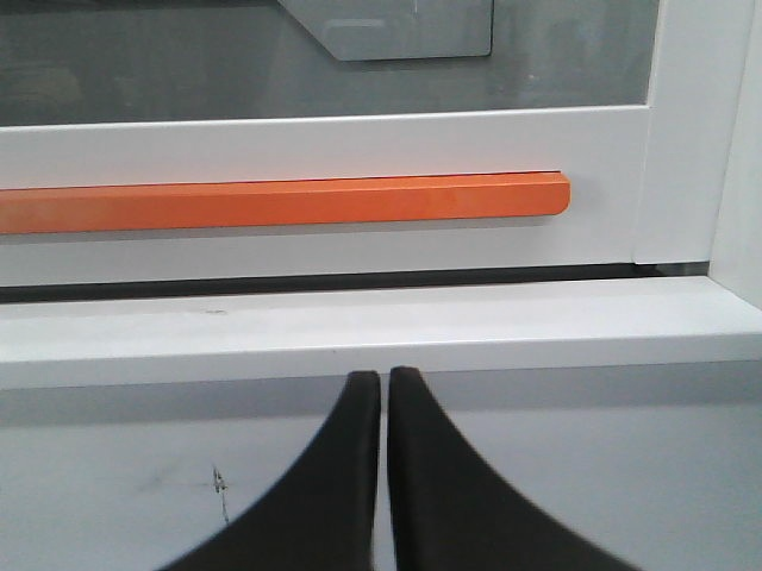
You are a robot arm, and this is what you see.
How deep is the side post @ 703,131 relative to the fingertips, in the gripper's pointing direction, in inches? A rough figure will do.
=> I'd say 10 in.
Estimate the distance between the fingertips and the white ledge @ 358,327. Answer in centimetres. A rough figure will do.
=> Around 24 cm, I'd say.
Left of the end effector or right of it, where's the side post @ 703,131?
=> Should be right.
